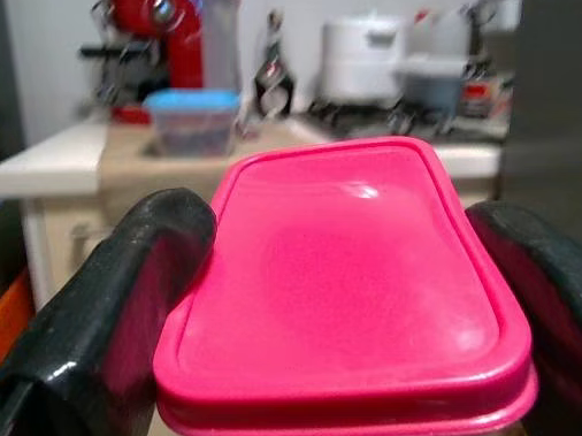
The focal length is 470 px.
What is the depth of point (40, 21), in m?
0.985
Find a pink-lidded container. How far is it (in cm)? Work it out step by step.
Pixel: (350, 322)
Edge pixels: (186, 296), (512, 296)
Size in the image = 512 − 186 = 326 px
Physical size ≈ 5.5 cm
Depth = focal length × physical size / size in the image = 470 × 5.5 / 326 = 7.9 cm
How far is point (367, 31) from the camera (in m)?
0.904
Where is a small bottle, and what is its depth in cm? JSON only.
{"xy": [274, 81], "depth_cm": 99.8}
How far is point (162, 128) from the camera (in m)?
0.618
